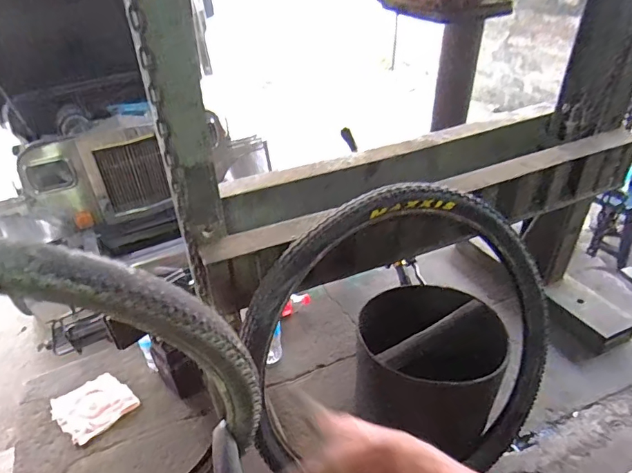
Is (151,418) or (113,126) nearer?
(151,418)

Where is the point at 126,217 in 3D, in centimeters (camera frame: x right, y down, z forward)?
(-103.6, -10.4, 245.6)

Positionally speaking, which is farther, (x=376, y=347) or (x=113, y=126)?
(x=113, y=126)

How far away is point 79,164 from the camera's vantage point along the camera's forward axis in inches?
89.63

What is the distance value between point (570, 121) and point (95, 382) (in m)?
1.410

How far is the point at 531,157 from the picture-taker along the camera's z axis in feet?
3.318

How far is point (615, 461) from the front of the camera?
1.033 m

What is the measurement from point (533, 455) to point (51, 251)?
1092 millimetres

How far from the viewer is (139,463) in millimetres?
1003

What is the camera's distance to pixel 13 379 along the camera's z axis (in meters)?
2.286

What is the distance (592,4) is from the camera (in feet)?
3.678

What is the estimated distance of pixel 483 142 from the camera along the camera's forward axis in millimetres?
1253

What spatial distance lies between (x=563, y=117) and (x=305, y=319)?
879 mm

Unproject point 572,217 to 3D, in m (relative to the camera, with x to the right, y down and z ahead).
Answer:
(0.711, -0.049, 1.350)

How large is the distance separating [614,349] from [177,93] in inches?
49.85

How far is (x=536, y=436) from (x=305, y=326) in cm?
64.9

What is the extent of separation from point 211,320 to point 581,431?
1052mm

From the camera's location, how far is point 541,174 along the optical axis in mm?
1053

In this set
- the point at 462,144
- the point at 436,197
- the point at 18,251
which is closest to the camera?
the point at 18,251

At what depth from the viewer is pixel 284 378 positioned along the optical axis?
121.5cm

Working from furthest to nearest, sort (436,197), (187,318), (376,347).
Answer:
1. (376,347)
2. (436,197)
3. (187,318)

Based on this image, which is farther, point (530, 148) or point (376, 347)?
point (530, 148)

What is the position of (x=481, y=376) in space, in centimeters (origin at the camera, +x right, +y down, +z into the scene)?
(32.7, 28.1, 93.4)
